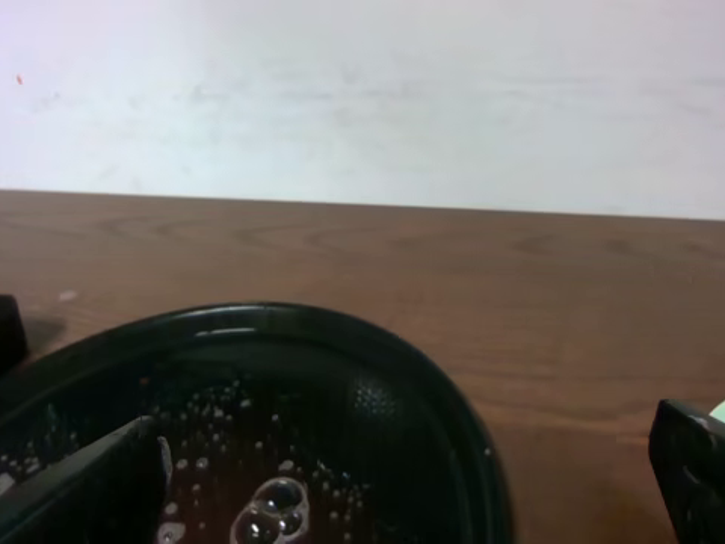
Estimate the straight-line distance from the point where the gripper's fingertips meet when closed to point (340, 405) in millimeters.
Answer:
236

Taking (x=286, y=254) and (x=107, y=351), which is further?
(x=286, y=254)

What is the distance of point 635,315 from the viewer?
40.2 centimetres

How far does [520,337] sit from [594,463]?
12.3cm

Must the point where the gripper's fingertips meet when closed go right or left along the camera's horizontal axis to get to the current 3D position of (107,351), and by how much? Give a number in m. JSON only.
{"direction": "left", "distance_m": 0.196}

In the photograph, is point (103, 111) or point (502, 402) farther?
point (103, 111)

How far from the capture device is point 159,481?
9.6 centimetres

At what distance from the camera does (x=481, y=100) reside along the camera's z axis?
1.793ft

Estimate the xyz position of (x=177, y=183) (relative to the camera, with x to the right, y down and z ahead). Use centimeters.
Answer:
(-25.2, -12.1, 68.9)

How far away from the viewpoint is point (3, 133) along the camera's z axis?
2.348 feet

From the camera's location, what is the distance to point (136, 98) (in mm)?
638

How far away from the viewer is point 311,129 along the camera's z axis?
1.986ft

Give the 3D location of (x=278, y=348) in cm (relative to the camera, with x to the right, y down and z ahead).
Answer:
(-6.2, 5.7, 37.4)

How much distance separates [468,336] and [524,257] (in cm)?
15.1

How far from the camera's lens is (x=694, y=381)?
0.33m

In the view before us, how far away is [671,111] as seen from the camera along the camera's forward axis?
503 mm

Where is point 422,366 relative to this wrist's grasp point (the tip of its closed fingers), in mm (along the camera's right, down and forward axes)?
(34, 29, 232)

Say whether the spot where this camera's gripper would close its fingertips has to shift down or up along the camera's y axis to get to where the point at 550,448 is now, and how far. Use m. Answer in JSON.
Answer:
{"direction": "down", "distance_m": 0.074}

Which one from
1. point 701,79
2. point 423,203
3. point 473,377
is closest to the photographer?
point 473,377

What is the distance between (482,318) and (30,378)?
34.3 cm

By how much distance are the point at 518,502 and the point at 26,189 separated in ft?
2.65

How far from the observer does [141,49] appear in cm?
60.4

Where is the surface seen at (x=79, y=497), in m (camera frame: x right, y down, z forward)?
(-0.041, 0.033, 0.074)

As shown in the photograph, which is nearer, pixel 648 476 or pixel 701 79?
pixel 648 476

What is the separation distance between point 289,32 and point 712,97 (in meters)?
0.46

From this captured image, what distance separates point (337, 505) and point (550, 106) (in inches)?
18.37

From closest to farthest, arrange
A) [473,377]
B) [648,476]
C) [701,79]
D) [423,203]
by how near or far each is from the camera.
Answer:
[648,476], [473,377], [701,79], [423,203]
